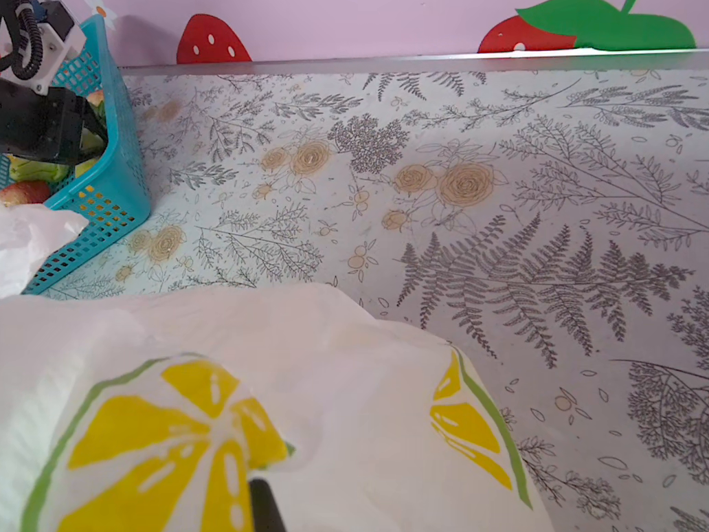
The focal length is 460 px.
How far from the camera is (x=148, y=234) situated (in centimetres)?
47.1

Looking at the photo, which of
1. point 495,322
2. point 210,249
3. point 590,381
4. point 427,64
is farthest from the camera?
point 427,64

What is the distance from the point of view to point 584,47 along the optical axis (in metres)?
0.436

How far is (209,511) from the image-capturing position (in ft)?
0.256

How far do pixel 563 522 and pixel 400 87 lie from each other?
13.46 inches

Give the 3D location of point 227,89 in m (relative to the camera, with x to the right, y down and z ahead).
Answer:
(-0.162, -0.209, 0.556)

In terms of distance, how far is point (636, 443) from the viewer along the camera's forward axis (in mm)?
279

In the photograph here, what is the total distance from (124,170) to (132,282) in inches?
4.32

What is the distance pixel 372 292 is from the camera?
0.361 metres

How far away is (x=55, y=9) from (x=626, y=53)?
0.497 m

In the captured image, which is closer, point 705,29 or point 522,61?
point 705,29

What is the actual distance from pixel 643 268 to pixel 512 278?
0.066 meters

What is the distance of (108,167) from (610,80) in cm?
41.3

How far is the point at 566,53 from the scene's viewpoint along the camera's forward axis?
44.4 cm

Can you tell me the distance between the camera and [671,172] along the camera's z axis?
1.135 feet

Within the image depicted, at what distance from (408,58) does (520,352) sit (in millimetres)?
311

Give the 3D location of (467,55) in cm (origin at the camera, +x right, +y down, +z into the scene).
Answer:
(10.1, -19.1, 47.8)

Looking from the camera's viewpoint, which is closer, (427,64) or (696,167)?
(696,167)

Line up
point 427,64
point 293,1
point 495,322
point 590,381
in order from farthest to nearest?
1. point 293,1
2. point 427,64
3. point 495,322
4. point 590,381

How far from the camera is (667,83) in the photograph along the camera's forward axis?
1.244ft

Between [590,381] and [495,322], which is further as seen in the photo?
[495,322]

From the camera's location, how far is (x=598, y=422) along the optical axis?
11.31 inches

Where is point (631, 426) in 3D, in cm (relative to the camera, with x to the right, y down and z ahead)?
(13.4, 7.6, 28.3)
